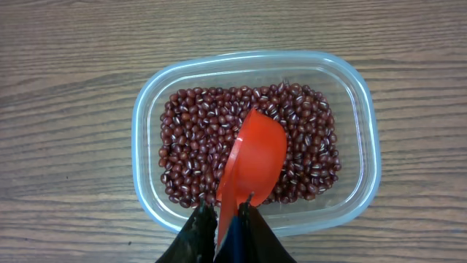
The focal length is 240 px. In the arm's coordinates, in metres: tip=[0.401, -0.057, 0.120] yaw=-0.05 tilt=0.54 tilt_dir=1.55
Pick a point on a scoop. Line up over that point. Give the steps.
Scoop: pixel (257, 157)
Going straight down, the gripper lands at: (231, 217)
Offset right in the picture ≈ 0.013 m
Offset up in the picture ≈ 0.025 m
Picture right, in the arm's axes = (cos(yaw), sin(yaw)) = (cos(-0.05), sin(-0.05)) = (0.999, -0.050)
Picture up, in the arm's axes = (-sin(yaw), cos(yaw)) = (0.050, 0.999)
Move = offset right * picture right + offset up * picture up = 0.013 * (0.999, -0.050) + 0.025 * (0.050, 0.999) = (0.014, 0.024) m
Goal = tip + move = (0.401, -0.057) + (0.014, 0.024) = (0.415, -0.033) m
Length of the move = sqrt(0.014^2 + 0.024^2) = 0.028 m
Lined up before the move (within 0.02 m)? 0.028 >= 0.02, so no
